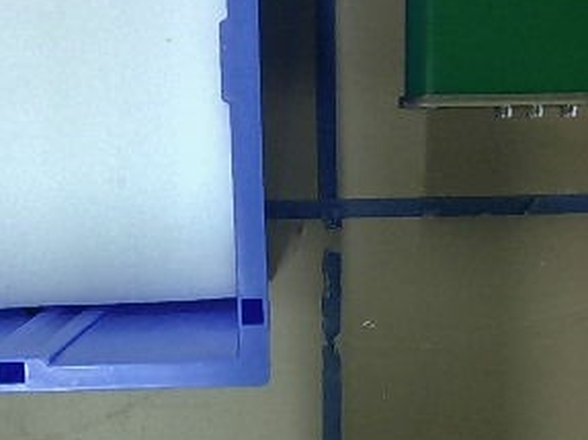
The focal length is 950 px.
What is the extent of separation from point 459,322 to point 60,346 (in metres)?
0.22

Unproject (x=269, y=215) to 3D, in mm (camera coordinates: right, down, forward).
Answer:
(-13, -2, 497)

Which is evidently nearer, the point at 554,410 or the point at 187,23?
the point at 187,23

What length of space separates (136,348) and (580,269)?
24.2 cm

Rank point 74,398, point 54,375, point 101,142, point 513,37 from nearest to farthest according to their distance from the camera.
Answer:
1. point 54,375
2. point 513,37
3. point 101,142
4. point 74,398

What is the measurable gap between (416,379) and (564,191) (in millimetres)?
123

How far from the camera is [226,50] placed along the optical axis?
360 millimetres

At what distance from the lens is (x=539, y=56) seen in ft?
1.39

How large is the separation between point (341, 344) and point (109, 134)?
6.40 inches

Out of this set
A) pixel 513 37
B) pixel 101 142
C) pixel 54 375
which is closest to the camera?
pixel 54 375

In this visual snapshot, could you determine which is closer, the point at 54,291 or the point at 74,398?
the point at 54,291

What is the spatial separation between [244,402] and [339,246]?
97mm

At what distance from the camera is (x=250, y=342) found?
0.37 meters

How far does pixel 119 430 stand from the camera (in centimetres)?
50.2

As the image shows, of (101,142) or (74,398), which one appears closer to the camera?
(101,142)

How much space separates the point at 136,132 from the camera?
46.2cm

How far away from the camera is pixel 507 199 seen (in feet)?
1.64

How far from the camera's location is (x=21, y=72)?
1.505 feet

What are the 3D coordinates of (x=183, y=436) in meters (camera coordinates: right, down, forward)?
(-0.060, 0.117, 0.503)

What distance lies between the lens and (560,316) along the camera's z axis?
19.79 inches

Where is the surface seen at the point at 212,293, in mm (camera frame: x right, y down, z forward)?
(-40, 36, 464)

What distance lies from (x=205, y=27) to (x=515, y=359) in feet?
0.77

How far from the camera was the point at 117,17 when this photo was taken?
460 millimetres
